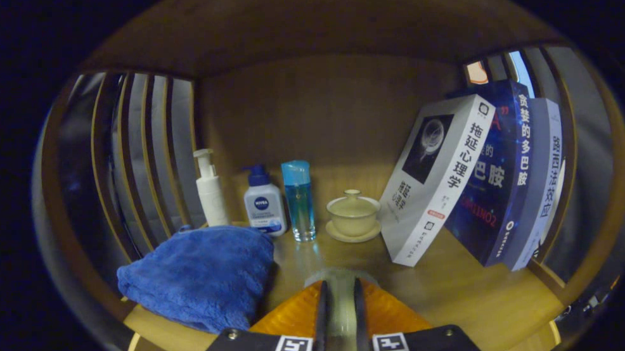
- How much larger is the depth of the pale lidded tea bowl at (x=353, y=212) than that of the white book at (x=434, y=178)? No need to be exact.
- about 0.07 metres
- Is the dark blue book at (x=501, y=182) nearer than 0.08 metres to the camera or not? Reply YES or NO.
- NO
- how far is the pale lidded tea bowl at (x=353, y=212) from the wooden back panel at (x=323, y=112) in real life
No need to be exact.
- about 0.21 metres
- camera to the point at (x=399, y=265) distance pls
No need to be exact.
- about 0.22 metres
